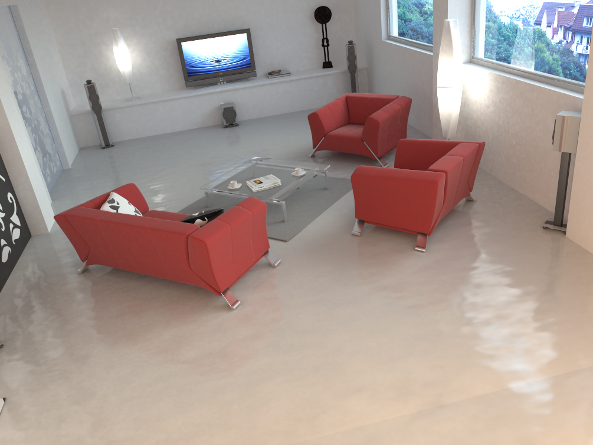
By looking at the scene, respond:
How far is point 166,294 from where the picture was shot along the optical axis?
4.73 metres

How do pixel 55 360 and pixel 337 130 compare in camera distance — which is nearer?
pixel 55 360

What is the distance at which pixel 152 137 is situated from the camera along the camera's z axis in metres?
9.56

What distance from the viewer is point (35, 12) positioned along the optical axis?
327 inches

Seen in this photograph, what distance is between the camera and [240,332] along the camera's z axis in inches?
162

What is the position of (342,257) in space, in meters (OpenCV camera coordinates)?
(0.44, 0.33, 4.97)

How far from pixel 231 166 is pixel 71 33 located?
167 inches

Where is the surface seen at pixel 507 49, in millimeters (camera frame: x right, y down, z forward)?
(2306, -1895, 5726)

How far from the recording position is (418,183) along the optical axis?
4.67m

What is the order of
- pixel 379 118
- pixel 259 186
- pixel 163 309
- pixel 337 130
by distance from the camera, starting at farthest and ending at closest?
1. pixel 337 130
2. pixel 379 118
3. pixel 259 186
4. pixel 163 309

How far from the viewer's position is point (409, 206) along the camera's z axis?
193 inches

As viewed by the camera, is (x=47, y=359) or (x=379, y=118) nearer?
(x=47, y=359)

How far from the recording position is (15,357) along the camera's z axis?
415 cm

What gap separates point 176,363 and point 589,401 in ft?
8.98

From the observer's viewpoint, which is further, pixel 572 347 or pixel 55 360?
pixel 55 360

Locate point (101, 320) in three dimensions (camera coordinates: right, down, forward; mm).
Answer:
(-1668, 836, 4482)

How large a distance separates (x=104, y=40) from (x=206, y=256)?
6.92 meters

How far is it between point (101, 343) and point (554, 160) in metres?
4.47

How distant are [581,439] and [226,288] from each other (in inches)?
108

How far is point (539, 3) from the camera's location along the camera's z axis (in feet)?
16.6

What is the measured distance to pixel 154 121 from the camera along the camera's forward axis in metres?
9.61

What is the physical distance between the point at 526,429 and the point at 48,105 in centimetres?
776

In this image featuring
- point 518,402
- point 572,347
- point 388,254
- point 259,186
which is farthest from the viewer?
point 259,186
